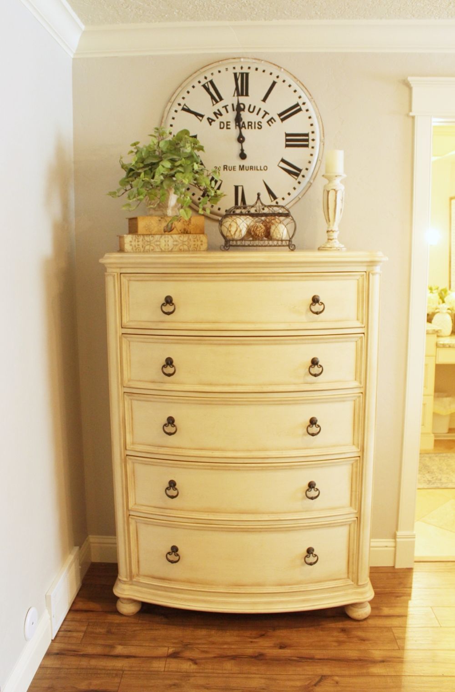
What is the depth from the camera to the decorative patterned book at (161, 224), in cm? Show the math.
Edges: (128, 225), (204, 224)
True size across the view: about 29.2 cm
Apparent size = sqrt((204 - 128)^2 + (225 - 224)^2) = 76 px
Focal length: about 560 px
Distance = focal length * true size / apparent size = 560 * 29.2 / 76 = 215.2 cm
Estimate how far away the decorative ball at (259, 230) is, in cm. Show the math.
Edges: (247, 230), (268, 230)
True size across the view: about 8.0 cm
Apparent size = 268 - 247 = 21 px
Distance = focal length * true size / apparent size = 560 * 8.0 / 21 = 213.3 cm
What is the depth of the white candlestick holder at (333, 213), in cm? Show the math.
Edges: (332, 176), (331, 250)
True size across the view: about 27.6 cm
Apparent size = sqrt((332 - 331)^2 + (250 - 176)^2) = 74 px
Distance = focal length * true size / apparent size = 560 * 27.6 / 74 = 208.9 cm
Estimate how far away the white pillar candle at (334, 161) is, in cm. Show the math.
Edges: (334, 149), (334, 175)
True size across the view: about 9.6 cm
Apparent size = 175 - 149 = 26 px
Distance = focal length * true size / apparent size = 560 * 9.6 / 26 = 206.8 cm
